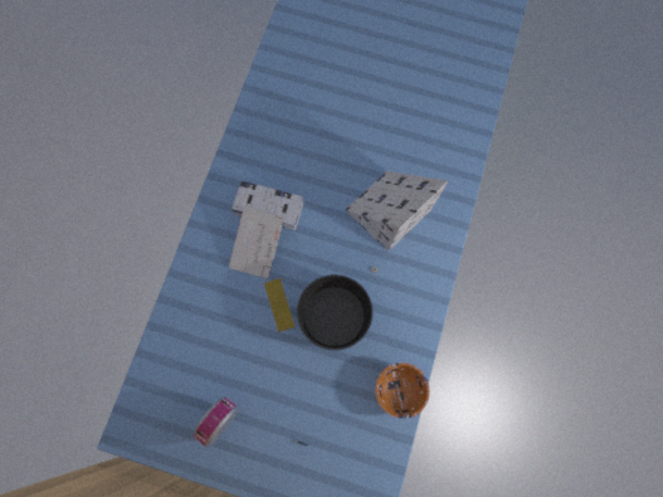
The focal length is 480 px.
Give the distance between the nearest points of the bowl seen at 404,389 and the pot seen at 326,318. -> roughly 6.8 centimeters
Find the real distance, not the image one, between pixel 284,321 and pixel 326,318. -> roughly 8.0 centimeters
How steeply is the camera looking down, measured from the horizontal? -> roughly 73 degrees
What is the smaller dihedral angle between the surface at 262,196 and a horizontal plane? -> roughly 0 degrees
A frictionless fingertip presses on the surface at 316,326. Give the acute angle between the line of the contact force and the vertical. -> roughly 1 degree
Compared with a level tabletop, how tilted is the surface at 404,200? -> roughly 49 degrees
